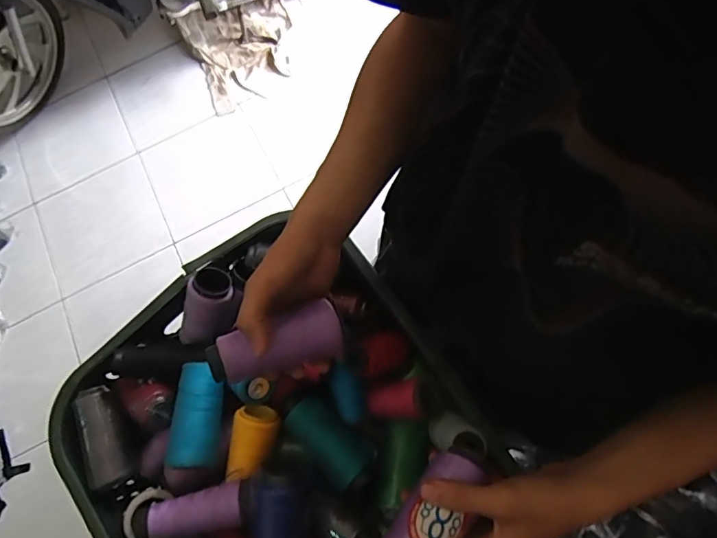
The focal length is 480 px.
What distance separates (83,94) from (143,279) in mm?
792

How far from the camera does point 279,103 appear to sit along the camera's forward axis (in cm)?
172.8

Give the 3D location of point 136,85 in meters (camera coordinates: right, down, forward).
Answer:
(-0.816, -0.672, 1.755)

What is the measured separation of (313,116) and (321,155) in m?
0.167

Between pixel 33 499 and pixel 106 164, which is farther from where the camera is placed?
pixel 106 164

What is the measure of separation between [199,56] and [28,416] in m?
1.330

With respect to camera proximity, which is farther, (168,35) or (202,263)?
(168,35)

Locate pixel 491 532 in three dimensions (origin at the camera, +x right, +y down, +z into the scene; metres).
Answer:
(0.101, 0.200, 0.364)

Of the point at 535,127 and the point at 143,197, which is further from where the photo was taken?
the point at 143,197

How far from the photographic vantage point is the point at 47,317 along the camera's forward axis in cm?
146.0

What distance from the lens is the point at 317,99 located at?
5.716 ft

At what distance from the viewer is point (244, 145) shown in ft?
5.523

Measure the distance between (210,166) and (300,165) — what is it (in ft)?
1.062

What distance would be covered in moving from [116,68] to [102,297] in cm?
89.3

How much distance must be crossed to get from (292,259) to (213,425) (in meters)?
0.241

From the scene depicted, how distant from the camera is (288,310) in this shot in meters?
0.423

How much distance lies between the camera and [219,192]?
163.8cm

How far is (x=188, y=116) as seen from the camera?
1.712 meters

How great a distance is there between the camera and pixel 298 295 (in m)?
0.430

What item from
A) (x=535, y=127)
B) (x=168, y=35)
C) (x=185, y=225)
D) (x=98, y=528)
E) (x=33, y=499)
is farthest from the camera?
(x=168, y=35)

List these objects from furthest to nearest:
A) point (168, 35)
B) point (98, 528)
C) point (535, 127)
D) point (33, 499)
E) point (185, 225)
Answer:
point (168, 35) → point (185, 225) → point (33, 499) → point (98, 528) → point (535, 127)

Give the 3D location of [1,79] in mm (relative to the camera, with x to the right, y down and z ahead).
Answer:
(-1145, -607, 1529)

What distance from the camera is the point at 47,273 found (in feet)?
5.193
